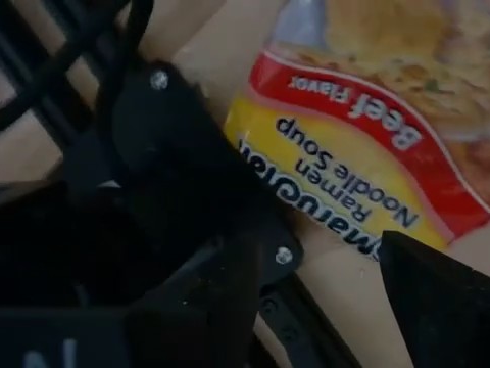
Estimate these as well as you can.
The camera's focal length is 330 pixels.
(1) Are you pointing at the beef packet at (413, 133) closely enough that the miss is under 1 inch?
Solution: no
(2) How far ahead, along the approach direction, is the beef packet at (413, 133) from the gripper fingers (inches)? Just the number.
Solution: 0.9
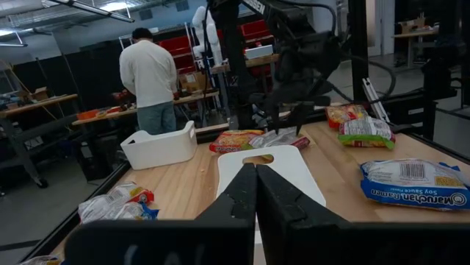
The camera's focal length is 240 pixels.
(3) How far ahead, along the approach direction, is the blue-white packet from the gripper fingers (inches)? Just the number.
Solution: 7.7
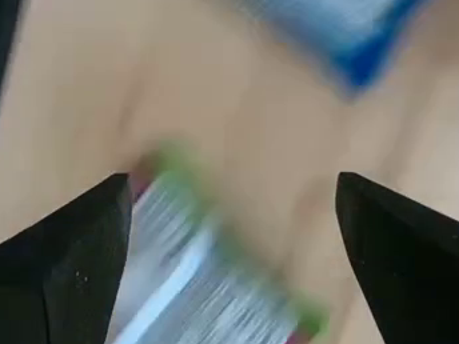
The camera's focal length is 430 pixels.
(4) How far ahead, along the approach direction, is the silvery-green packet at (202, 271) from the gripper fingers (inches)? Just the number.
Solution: 2.8
